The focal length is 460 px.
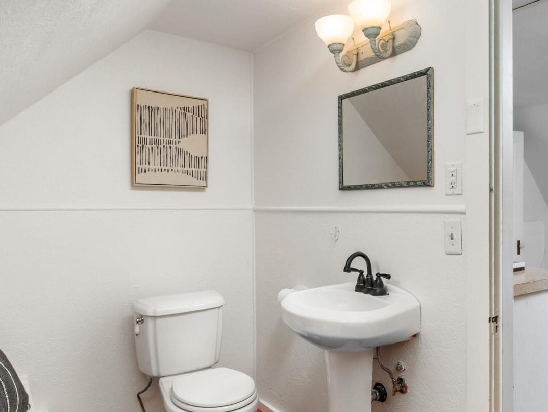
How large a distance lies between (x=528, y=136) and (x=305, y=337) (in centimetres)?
367

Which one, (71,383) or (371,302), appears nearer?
(371,302)

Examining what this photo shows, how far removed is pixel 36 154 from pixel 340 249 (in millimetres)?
1481

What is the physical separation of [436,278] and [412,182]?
0.37 m

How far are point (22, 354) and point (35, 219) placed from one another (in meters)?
0.62

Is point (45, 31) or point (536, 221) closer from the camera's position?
point (45, 31)

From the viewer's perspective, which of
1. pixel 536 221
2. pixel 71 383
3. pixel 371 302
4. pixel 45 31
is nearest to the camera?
pixel 45 31

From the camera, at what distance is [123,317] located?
2475mm

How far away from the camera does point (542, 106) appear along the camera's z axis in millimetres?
3901

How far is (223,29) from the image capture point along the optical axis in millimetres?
2508

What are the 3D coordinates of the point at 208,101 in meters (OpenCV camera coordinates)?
(-0.36, -0.59, 2.70)

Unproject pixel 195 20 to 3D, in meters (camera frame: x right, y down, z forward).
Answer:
(-0.38, -0.92, 2.40)

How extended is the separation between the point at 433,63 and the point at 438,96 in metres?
0.12

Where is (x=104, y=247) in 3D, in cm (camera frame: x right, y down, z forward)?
(-84, 21, 244)

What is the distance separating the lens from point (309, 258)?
2354 mm

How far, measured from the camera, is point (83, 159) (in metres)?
2.41

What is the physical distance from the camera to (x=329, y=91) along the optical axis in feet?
7.19

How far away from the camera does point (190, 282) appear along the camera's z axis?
265 cm

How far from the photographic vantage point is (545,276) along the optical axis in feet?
5.55

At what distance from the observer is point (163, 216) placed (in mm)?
2586

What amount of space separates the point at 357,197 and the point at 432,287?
56 centimetres

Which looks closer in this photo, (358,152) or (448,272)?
(448,272)

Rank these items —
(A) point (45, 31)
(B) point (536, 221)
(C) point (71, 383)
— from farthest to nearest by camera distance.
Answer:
(B) point (536, 221) > (C) point (71, 383) > (A) point (45, 31)
